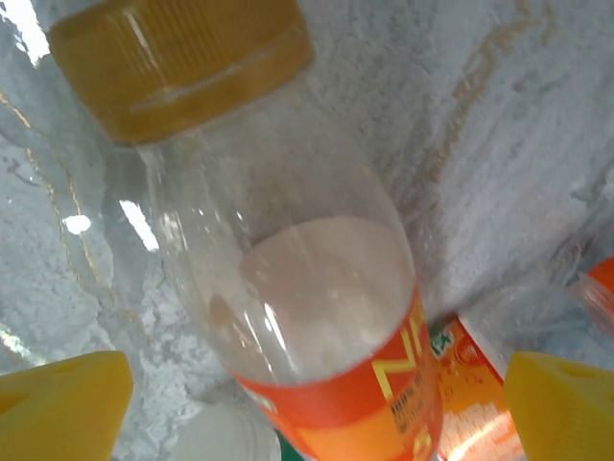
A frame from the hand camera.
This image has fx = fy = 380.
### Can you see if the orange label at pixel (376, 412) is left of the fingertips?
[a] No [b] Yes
a

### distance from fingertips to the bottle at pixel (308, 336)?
2.1 cm

